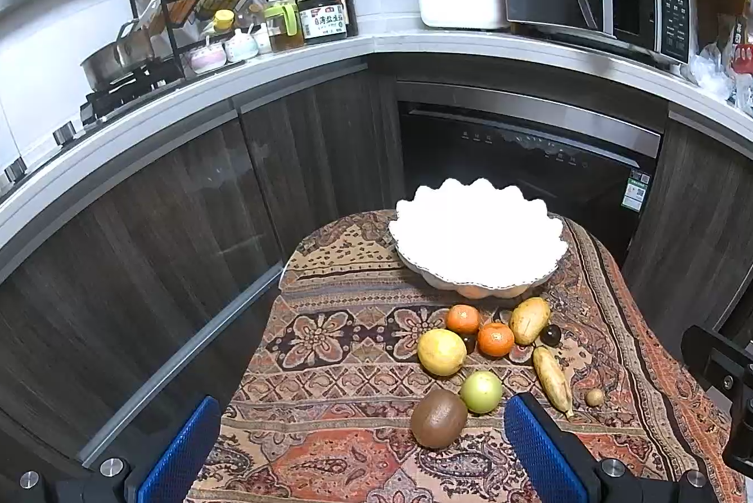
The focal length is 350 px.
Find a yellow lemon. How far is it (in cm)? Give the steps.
Pixel: (442, 351)
Opposite edges: (417, 353), (467, 353)
Apparent span = 467 - 417 = 50 px
True span ~ 5.9 cm
Distance = focal length * true span / apparent span = 350 * 5.9 / 50 = 41.3 cm
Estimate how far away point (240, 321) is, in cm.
65.5
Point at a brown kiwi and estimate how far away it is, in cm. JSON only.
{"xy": [437, 418], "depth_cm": 32.8}
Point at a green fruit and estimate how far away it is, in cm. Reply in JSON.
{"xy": [481, 392], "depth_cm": 35.2}
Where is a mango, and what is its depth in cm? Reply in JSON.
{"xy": [528, 319], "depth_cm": 42.0}
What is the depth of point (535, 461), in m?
0.086
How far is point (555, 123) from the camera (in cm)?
54.0
